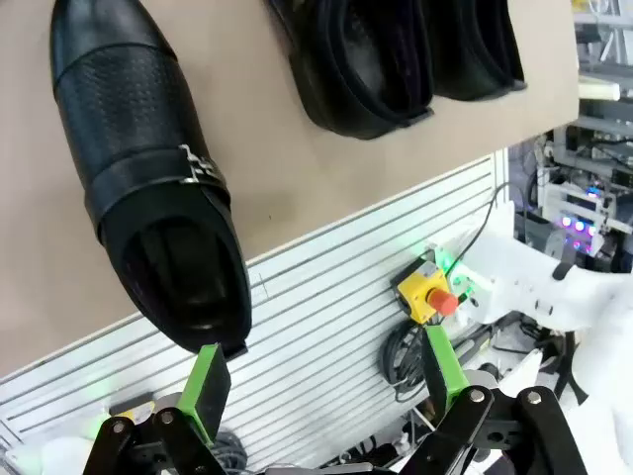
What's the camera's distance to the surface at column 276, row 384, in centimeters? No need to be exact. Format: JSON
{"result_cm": 56}
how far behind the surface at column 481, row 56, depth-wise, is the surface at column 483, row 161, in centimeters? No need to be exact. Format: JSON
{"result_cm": 36}
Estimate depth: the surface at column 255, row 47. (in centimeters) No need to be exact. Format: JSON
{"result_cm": 24}
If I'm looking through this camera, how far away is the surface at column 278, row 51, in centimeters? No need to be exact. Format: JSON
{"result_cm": 25}
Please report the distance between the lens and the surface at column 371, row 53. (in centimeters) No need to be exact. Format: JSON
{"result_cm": 22}
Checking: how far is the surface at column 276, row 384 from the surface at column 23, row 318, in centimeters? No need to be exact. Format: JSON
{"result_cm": 42}
